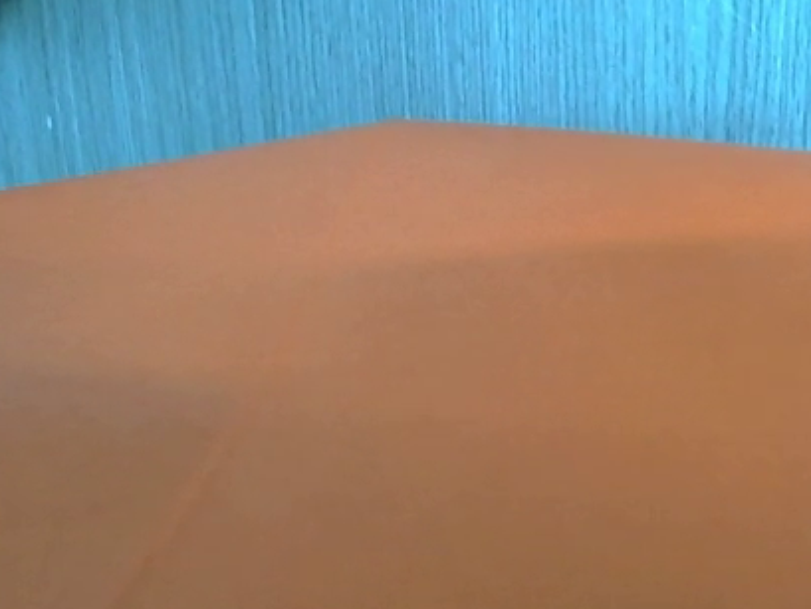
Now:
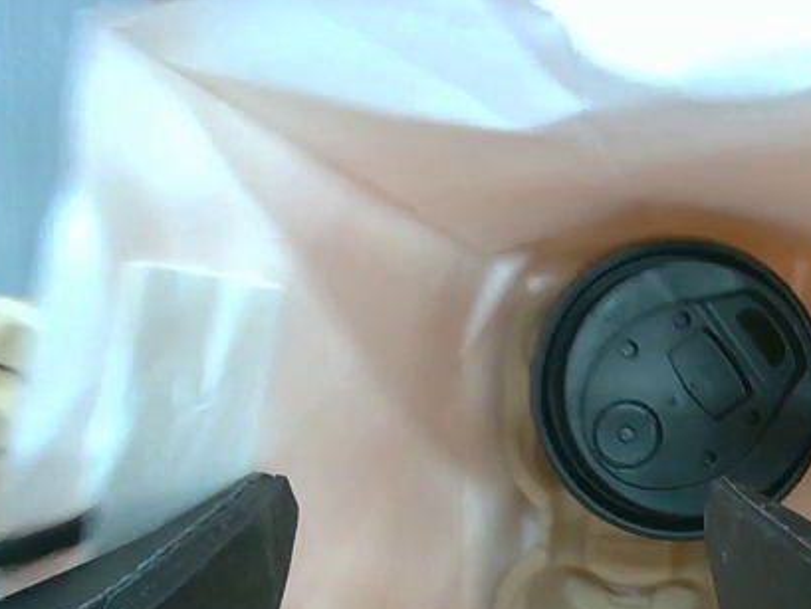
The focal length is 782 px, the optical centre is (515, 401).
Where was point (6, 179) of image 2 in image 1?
out of view
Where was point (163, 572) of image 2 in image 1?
on the gripper
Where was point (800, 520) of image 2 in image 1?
on the gripper
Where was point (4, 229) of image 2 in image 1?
out of view
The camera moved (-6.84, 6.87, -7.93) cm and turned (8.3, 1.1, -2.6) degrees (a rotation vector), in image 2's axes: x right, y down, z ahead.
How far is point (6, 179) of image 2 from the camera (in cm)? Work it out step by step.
Match in image 1: out of view, so can't triangulate
Depth ≈ 41.1 cm
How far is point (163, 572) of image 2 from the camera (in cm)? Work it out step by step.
Match in image 1: it moves with the camera, so can't triangulate
Depth ≈ 9.7 cm
